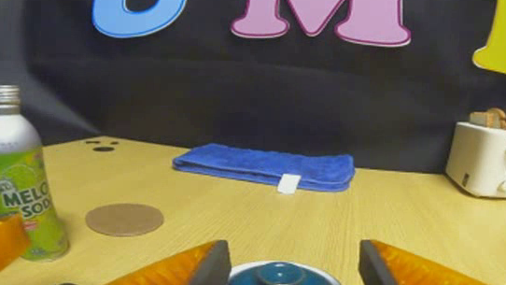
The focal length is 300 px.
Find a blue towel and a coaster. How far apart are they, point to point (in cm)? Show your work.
Blue towel: pixel (214, 159), depth ≈ 61.1 cm
Coaster: pixel (127, 218), depth ≈ 31.5 cm
Offset in the image plane ≈ 7.0 cm
Depth offset = 61.1 - 31.5 = 29.6 cm
Straight-line distance = √(offset in the image plane² + depth offset²) = √(7.0² + 29.6²) = 30.4 cm
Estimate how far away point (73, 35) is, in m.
0.612
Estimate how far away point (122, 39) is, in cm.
61.2
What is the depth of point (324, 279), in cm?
18.2
